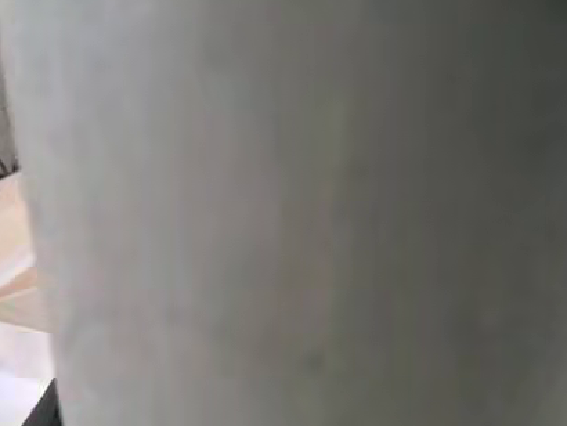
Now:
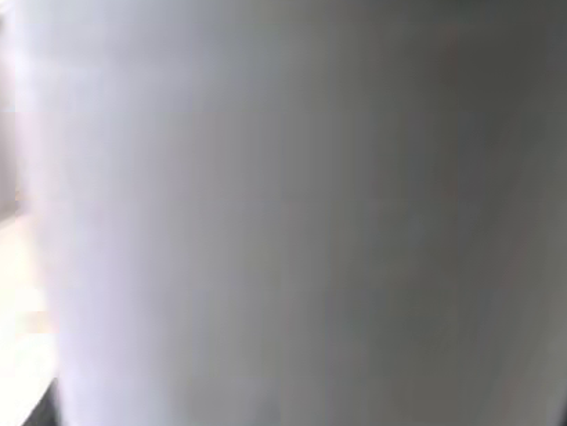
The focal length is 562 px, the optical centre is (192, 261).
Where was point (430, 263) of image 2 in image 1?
out of view
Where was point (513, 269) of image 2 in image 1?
out of view
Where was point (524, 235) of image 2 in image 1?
out of view
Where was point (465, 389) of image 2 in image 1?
out of view
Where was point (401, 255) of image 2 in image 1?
out of view
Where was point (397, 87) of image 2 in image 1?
out of view
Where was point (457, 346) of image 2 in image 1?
out of view
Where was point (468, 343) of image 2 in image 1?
out of view
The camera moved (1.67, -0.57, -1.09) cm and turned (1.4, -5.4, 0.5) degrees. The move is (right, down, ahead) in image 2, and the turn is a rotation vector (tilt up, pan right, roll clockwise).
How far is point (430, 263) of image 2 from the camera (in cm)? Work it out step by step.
In image 1: out of view, so can't triangulate
Estimated depth ≈ 4.6 cm
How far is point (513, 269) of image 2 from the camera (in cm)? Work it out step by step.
In image 1: out of view, so can't triangulate
Estimated depth ≈ 4.8 cm
